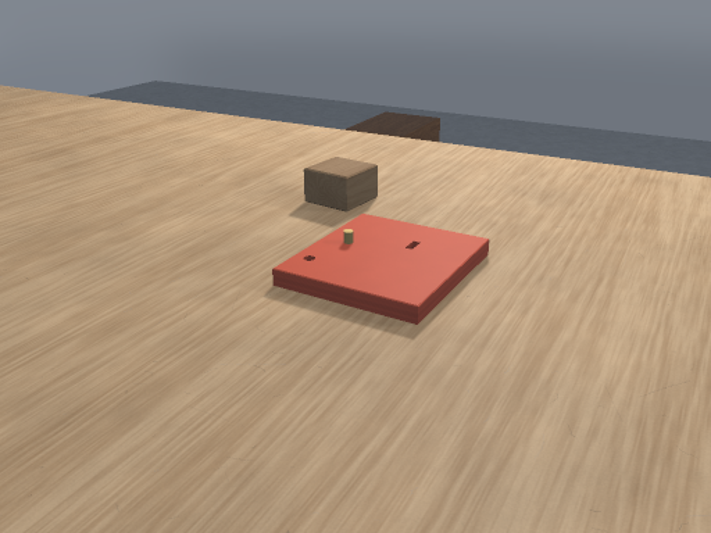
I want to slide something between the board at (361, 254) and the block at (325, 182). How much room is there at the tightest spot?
about 2.9 cm
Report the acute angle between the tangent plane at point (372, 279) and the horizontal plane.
about 0°
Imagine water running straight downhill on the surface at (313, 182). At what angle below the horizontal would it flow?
about 90°
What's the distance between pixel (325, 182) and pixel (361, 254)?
about 10.1 cm
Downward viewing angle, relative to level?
about 25°
